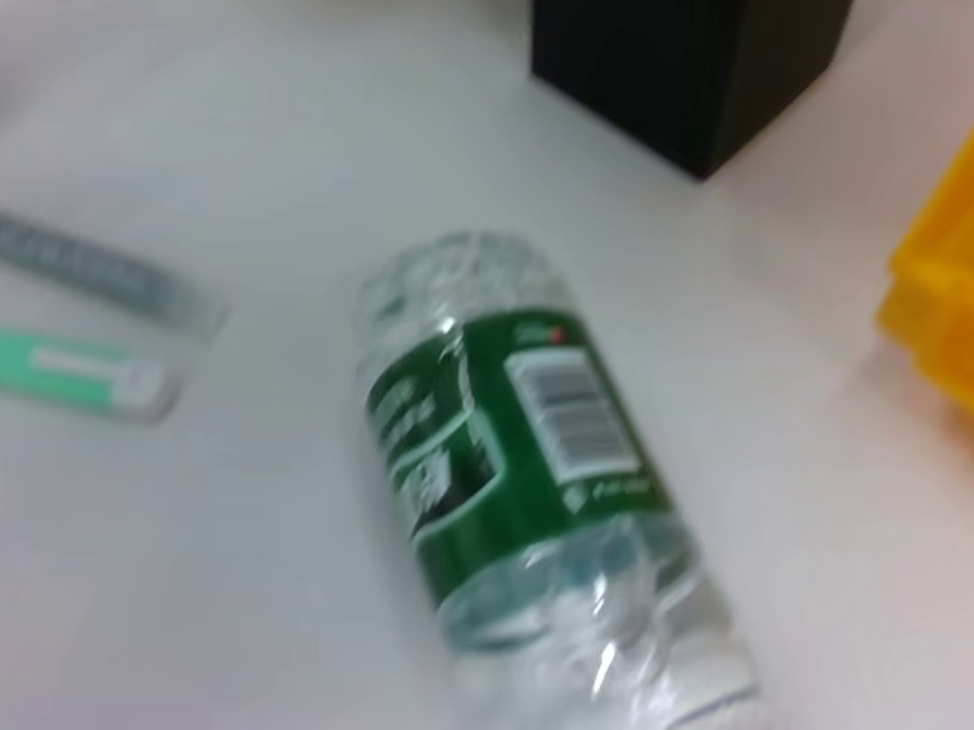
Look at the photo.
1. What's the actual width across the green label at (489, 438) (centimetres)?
5.4cm
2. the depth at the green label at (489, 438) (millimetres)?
233mm
